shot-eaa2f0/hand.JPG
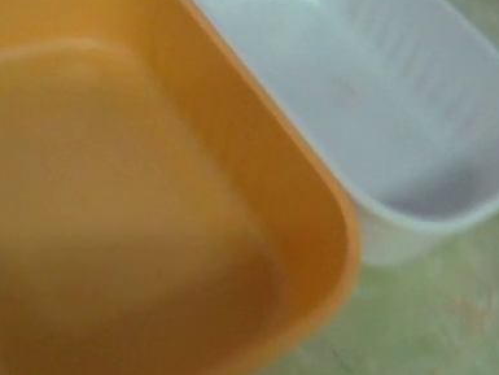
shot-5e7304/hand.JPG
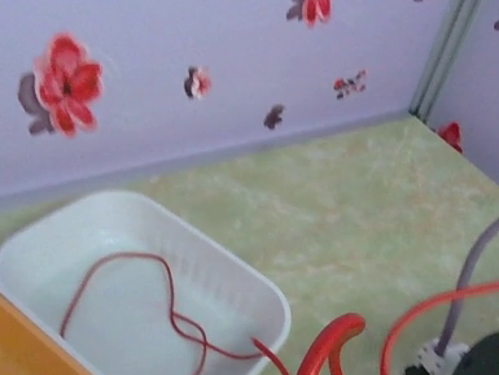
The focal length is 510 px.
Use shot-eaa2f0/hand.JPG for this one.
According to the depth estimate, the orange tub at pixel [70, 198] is 26cm from the camera.
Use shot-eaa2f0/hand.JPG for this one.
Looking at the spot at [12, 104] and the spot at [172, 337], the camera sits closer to the spot at [172, 337].
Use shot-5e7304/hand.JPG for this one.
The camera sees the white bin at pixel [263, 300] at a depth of 47cm.
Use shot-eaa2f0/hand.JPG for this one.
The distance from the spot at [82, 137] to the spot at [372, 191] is 17cm.
